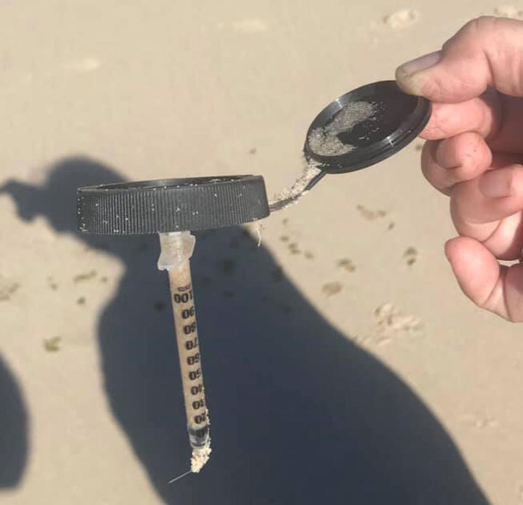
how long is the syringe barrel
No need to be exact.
79 millimeters.
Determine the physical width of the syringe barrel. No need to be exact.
7 millimeters.
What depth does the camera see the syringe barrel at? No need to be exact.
419 millimeters.
